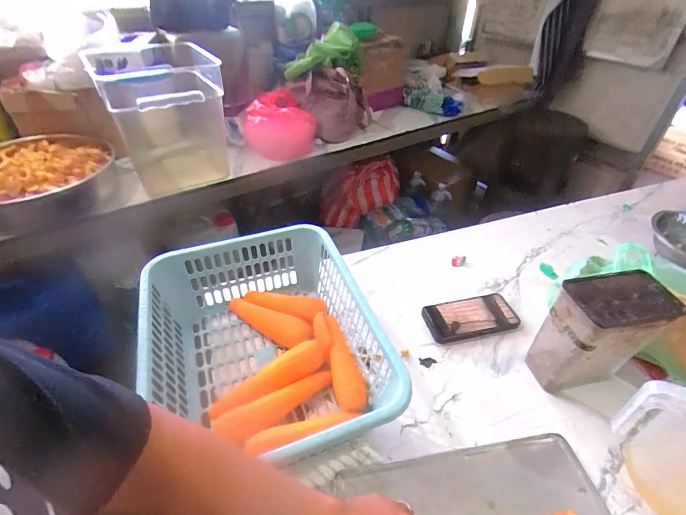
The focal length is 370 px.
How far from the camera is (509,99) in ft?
6.17

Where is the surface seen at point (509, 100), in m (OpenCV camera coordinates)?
(0.865, -0.812, 1.887)

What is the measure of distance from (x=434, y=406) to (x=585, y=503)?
0.676 ft

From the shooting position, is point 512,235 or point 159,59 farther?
point 159,59

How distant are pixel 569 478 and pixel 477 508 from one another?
0.448ft

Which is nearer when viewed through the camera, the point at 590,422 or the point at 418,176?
the point at 590,422

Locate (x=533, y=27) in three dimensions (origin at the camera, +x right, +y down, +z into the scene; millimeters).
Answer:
(1016, -1226, 1929)

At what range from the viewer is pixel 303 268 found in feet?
2.36

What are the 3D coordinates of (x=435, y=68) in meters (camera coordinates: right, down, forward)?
(0.439, -0.896, 1.726)

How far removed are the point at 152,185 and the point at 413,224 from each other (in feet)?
3.86

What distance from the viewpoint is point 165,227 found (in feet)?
4.29

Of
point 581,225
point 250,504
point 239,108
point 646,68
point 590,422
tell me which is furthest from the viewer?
point 646,68

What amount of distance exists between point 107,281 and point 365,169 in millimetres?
1038

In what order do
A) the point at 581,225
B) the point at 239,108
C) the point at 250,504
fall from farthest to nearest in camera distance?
the point at 239,108
the point at 581,225
the point at 250,504

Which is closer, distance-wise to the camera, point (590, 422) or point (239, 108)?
point (590, 422)

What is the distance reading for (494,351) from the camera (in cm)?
63.2

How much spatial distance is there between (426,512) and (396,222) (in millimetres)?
1400

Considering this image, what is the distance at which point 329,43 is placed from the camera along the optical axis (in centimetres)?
131.3

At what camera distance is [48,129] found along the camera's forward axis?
3.666 feet

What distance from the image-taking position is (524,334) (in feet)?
2.19

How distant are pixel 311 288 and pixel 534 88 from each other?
1.78 meters

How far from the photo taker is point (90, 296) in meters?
1.34

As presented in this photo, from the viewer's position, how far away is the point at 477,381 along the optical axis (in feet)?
1.94
